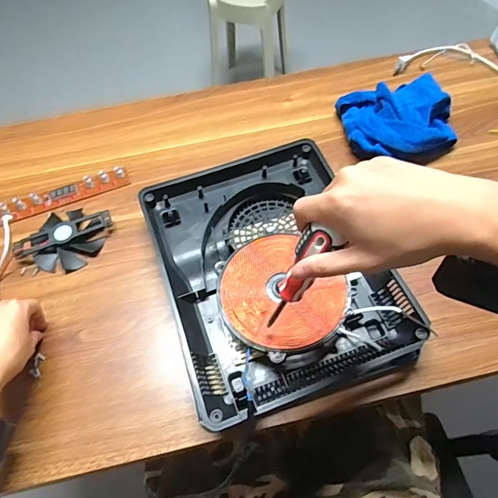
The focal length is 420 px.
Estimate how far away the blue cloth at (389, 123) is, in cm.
66.5
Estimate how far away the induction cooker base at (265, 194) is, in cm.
54.9
